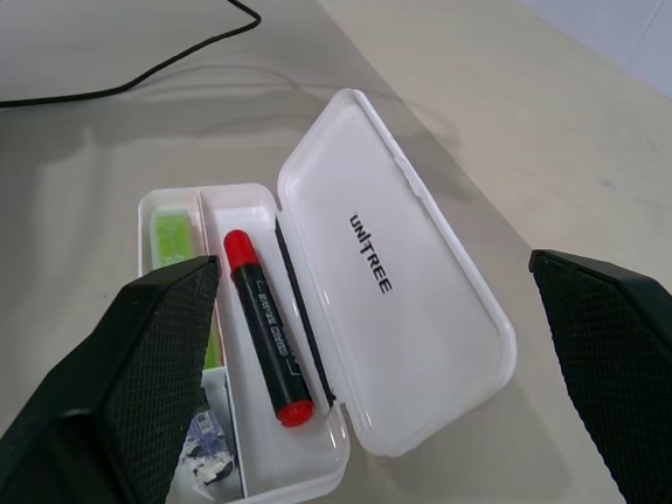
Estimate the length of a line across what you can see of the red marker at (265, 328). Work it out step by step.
True size ≈ 1.7 cm
Opposite edges: (250, 334), (281, 322)
Apparent size = √((281 - 250)² + (334 - 322)²) = 33 px
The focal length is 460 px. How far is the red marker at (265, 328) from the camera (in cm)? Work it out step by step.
Distance from the camera = focal length · true size / apparent size = 460 · 1.7 / 33 = 23.7 cm
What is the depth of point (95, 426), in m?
0.055
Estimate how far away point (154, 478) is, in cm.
6.7
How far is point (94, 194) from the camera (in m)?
0.308
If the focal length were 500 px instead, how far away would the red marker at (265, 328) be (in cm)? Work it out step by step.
Distance from the camera = focal length · true size / apparent size = 500 · 1.7 / 33 = 25.8 cm
